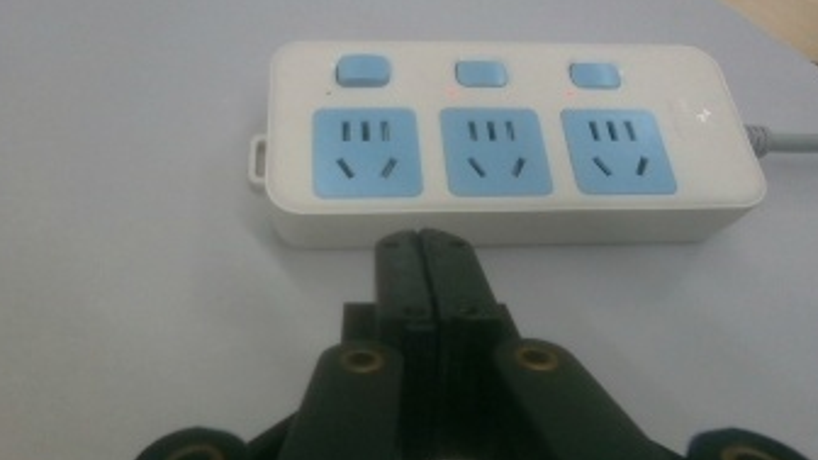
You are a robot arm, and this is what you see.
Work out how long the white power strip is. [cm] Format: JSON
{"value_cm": 17.7}
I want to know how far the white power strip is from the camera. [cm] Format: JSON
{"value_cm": 17.6}
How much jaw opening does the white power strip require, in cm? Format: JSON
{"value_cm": 7.4}
